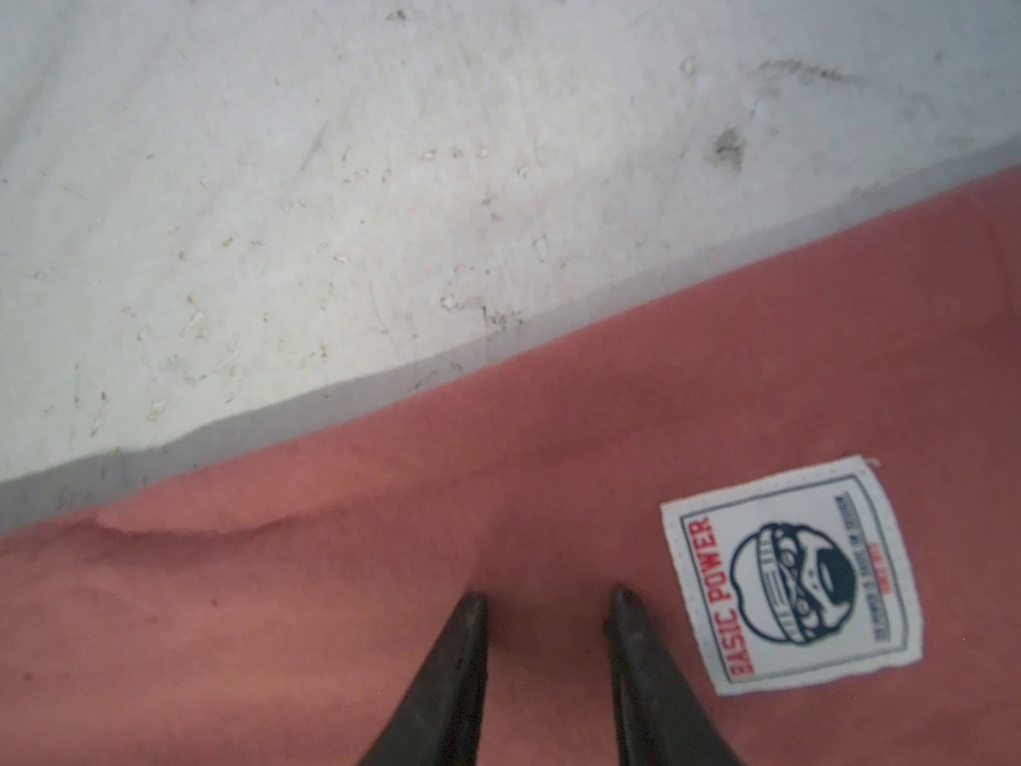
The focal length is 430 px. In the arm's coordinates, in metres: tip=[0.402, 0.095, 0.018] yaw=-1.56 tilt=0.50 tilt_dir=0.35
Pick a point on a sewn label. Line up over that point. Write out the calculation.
Sewn label: at (787, 549)
Spot straight below the gripper: (540, 619)
Error right in the picture ~ 0.050 m
Error up in the picture ~ 0.017 m
Picture right, in the arm's axes = (cos(yaw), sin(yaw)) = (cos(-1.56), sin(-1.56)) = (0.011, -1.000)
Picture up, in the arm's axes = (-sin(yaw), cos(yaw)) = (1.000, 0.011)
Move = error right * picture right + error up * picture up = 0.050 * (0.011, -1.000) + 0.017 * (1.000, 0.011) = (0.018, -0.050) m
Goal = tip + move = (0.402, 0.095) + (0.018, -0.050) = (0.420, 0.045) m
Distance to move = sqrt(0.018**2 + (-0.050)**2) = 0.053 m
Lined up before the move (within 0.02 m)? 0.053 >= 0.02, so no
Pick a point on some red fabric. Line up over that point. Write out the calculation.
Red fabric: at (213, 620)
Spot straight below the gripper: (540, 619)
Error right in the picture ~ -0.080 m
Error up in the picture ~ -0.006 m
Picture right, in the arm's axes = (cos(yaw), sin(yaw)) = (cos(-1.56), sin(-1.56)) = (0.011, -1.000)
Picture up, in the arm's axes = (-sin(yaw), cos(yaw)) = (1.000, 0.011)
Move = error right * picture right + error up * picture up = -0.080 * (0.011, -1.000) + (-0.006) * (1.000, 0.011) = (-0.007, 0.080) m
Goal = tip + move = (0.402, 0.095) + (-0.007, 0.080) = (0.395, 0.175) m
Distance to move = sqrt((-0.007)**2 + 0.080**2) = 0.080 m
Lined up before the move (within 0.02 m)? 0.080 >= 0.02, so no
